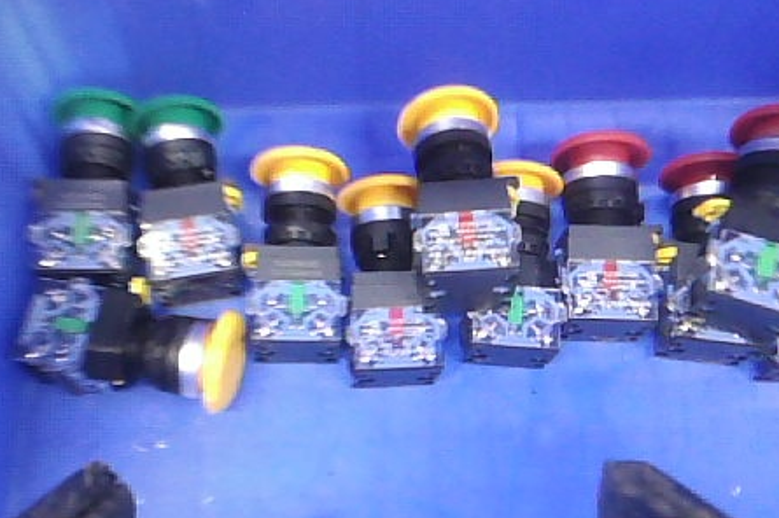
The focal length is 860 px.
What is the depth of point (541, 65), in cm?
35.4
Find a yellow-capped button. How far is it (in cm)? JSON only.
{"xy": [457, 100], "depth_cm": 31.7}
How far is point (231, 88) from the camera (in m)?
0.362
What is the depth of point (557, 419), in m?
0.329
